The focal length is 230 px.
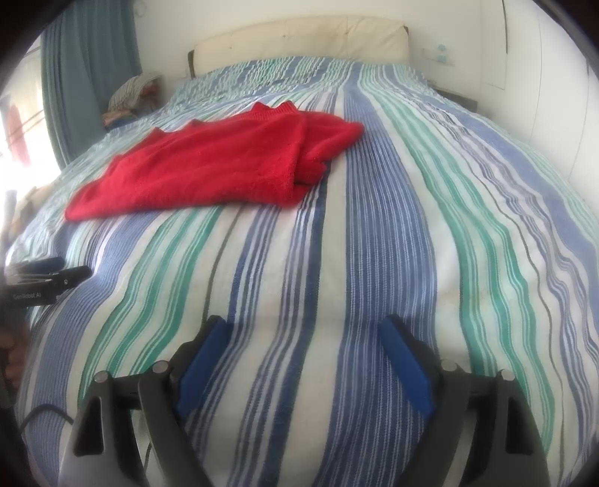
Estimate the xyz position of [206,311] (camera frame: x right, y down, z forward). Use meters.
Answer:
(-0.044, 0.025, 0.097)

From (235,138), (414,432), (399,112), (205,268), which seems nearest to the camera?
(414,432)

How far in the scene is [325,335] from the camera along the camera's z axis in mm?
85

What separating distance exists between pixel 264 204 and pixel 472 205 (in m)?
0.149

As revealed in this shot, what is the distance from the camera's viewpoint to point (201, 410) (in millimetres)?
67

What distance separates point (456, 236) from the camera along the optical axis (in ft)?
0.361

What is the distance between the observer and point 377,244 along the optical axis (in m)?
0.112

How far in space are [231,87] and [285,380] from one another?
1501 mm

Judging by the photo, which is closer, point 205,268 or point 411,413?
point 411,413

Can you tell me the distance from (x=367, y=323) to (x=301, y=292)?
0.031 metres

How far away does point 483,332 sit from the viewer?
0.073m

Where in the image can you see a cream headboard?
(300, 41)

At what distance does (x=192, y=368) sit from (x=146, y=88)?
2.494m

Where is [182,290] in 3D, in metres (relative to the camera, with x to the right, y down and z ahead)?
(-0.062, 0.017, 0.106)

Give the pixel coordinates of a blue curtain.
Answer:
(85, 75)

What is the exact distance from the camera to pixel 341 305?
0.093m

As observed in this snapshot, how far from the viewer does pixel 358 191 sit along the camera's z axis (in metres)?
0.148

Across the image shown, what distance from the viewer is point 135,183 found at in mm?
187

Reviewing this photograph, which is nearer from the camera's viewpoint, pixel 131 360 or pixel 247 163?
pixel 131 360
